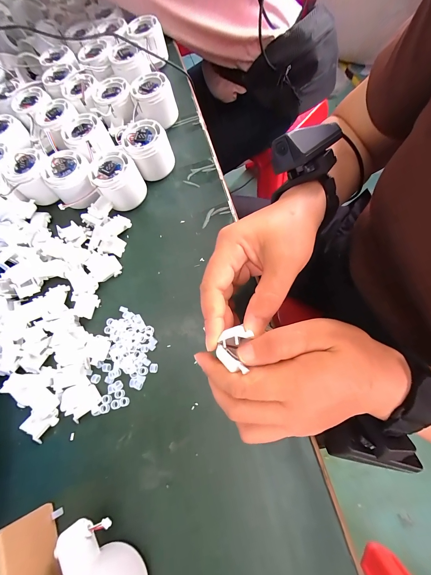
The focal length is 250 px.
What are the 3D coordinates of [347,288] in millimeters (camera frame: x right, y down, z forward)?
(184, 1, 346)

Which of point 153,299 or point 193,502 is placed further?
point 153,299

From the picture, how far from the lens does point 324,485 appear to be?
20.3cm

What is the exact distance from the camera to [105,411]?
0.816 feet

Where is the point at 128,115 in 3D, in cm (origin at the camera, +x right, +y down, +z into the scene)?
(-13.0, -25.7, 36.9)

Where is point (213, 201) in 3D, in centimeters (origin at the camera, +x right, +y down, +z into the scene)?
(-0.3, -11.1, 32.0)

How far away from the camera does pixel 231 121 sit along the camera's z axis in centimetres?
62.6

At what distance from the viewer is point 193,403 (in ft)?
0.793

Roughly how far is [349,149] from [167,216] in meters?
0.224

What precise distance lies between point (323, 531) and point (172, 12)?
72.7cm

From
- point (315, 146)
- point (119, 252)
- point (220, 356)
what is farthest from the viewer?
point (119, 252)

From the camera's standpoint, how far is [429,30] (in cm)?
18.1

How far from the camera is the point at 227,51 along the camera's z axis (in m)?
0.512

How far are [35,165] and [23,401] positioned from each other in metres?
0.283

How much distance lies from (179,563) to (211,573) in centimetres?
2.6

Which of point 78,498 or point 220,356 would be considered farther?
point 78,498

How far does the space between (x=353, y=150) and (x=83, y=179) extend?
319 millimetres

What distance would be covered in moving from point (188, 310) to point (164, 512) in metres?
0.181

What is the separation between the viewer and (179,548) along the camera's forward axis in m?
0.205

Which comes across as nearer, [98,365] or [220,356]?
[220,356]

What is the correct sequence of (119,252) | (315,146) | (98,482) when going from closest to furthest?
1. (315,146)
2. (98,482)
3. (119,252)

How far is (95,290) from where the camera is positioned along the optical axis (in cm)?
29.4

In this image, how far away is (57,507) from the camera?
22.7cm
